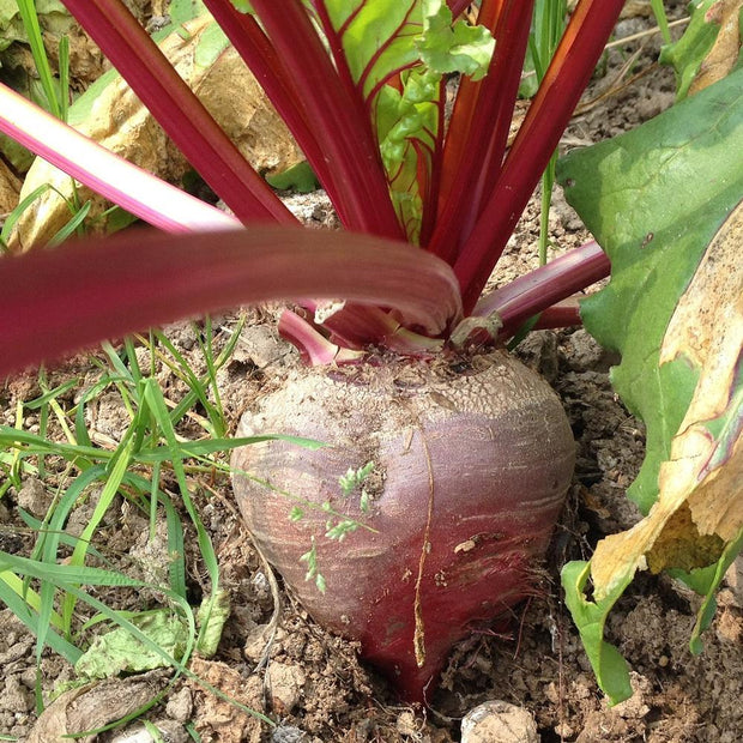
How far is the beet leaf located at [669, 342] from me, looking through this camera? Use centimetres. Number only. 33.4
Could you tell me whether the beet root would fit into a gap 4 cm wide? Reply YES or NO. NO.
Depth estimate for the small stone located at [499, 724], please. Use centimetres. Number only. 37.4
